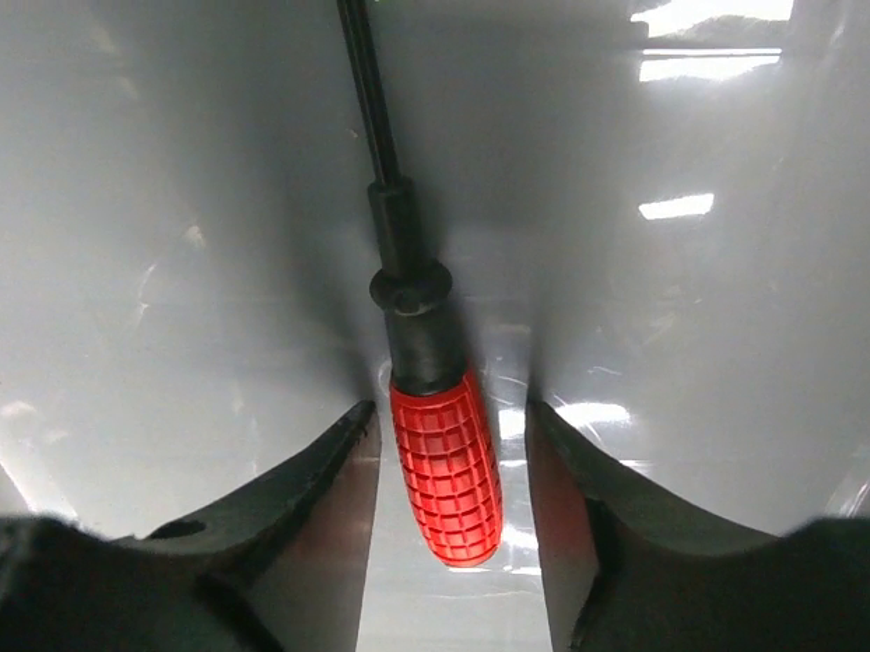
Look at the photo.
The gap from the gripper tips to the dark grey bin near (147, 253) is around 78 millimetres.
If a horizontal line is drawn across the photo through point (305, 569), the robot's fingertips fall above it.
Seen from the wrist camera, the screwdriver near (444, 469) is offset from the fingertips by 2 millimetres left.
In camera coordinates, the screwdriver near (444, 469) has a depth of 139 millimetres.
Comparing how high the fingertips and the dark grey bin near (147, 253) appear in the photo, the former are lower.
